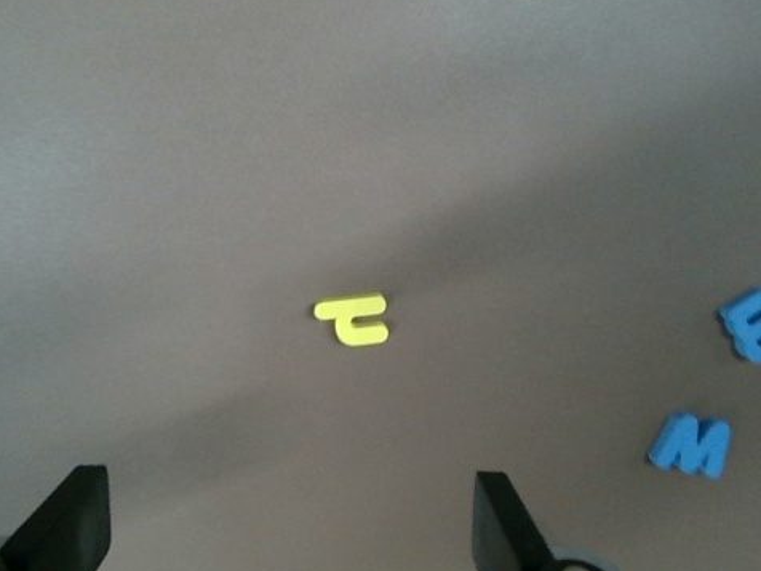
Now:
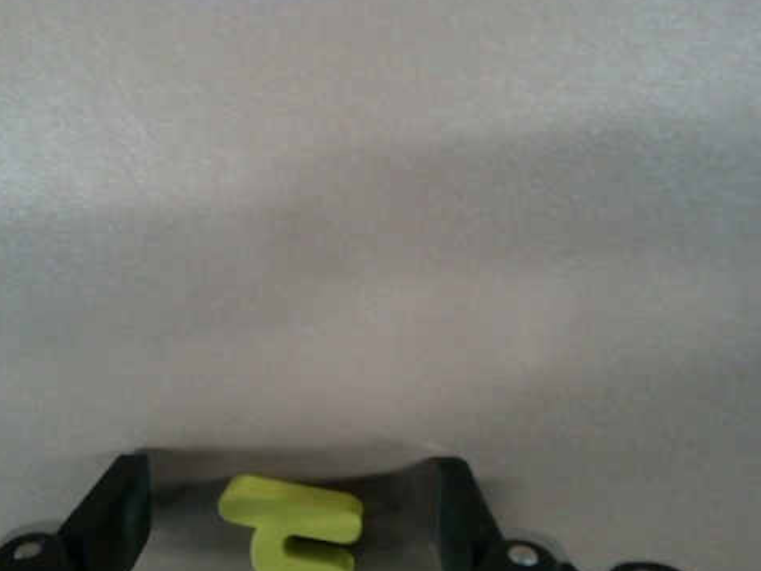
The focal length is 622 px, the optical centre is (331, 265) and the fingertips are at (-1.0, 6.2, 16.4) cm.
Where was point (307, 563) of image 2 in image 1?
[363, 329]
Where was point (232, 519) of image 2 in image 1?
[323, 317]
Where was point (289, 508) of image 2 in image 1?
[349, 307]
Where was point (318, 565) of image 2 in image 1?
[369, 328]
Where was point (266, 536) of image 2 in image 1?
[341, 321]
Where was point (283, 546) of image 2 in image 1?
[350, 323]
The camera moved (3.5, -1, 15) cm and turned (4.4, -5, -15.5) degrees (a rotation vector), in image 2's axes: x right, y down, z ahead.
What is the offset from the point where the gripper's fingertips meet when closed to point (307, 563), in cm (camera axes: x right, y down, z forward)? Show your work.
Match in image 1: (363, 329)
Lens distortion: small
Corrected for the turn = (363, 329) rotated by (-4.4, 5, 15.5) degrees = (393, 392)
Disparity in y = 392 - 563 = -171 px
Pixels from centre = 392 - 265 = 127 px
Depth = (focal length × move down - pixels from centre × move ahead) / disparity = (622 × (-1) - 127 × 15) / (-171) = (-622 - 1905) / (-171) = -2527 / (-171) = 14.8 cm
Right of the camera = (x - centre x) × depth / focal length = (307 - 331) × 14.8 / 622 = -0.6 cm
Down from the camera = (y - centre y) × depth / focal length = (563 - 265) × 14.8 / 622 = 7.1 cm
Offset = (right, down, depth) - fingertips = (-0.6, 7.1, 14.8) - (-1.0, 6.2, 16.4) = (0.4, 0.9, -1.6) cm
Between the fingers? yes
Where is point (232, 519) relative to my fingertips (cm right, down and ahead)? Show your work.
Match in image 1: (323, 317)
Lens distortion: small
Corrected for the turn = (323, 317) rotated by (-4.4, 5, 15.5) degrees = (357, 368)
Disparity in y = 368 - 519 = -151 px
Pixels from centre = 368 - 265 = 103 px
Depth = (focal length × move down - pixels from centre × move ahead) / disparity = (622 × (-1) - 103 × 15) / (-151) = (-622 - 1545) / (-151) = -2167 / (-151) = 14.4 cm
Right of the camera = (x - centre x) × depth / focal length = (232 - 331) × 14.4 / 622 = -2.3 cm
Down from the camera = (y - centre y) × depth / focal length = (519 - 265) × 14.4 / 622 = 5.9 cm
Offset = (right, down, depth) - fingertips = (-2.3, 5.9, 14.4) - (-1.0, 6.2, 16.4) = (-1.3, -0.3, -2.0) cm
Between the fingers? yes
